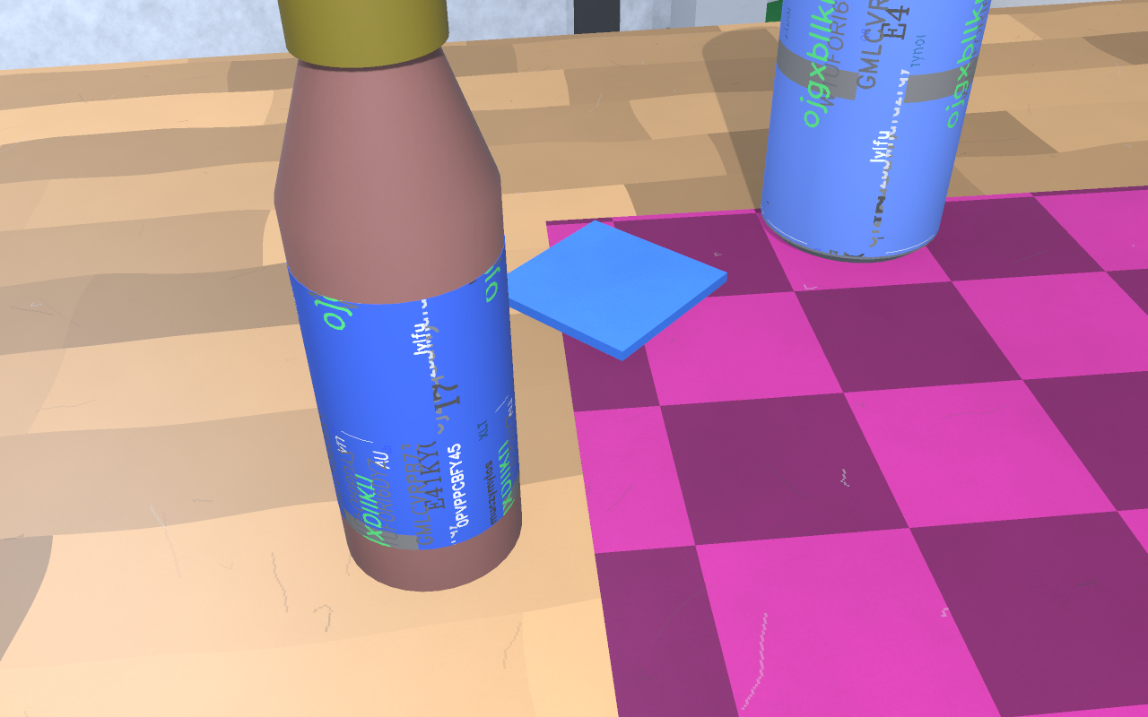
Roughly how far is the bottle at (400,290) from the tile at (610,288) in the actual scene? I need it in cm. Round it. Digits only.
16
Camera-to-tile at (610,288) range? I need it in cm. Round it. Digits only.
35
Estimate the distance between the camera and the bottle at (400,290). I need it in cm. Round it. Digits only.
20
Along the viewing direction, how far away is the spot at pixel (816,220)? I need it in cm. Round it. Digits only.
36
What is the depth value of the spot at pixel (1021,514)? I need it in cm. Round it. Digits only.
27
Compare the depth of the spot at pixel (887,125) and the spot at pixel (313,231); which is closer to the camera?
spot at pixel (313,231)
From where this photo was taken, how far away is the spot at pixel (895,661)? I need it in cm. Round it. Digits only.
23
